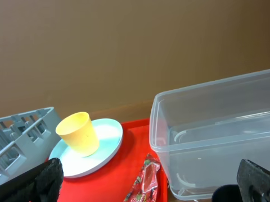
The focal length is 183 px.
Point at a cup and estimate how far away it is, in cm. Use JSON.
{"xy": [77, 133], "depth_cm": 37.0}
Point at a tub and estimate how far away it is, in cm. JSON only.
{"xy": [242, 129], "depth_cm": 37.4}
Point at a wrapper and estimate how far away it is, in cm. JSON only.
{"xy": [144, 182], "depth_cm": 30.7}
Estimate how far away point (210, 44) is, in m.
0.549
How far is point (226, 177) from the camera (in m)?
0.264
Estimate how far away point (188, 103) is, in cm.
38.9
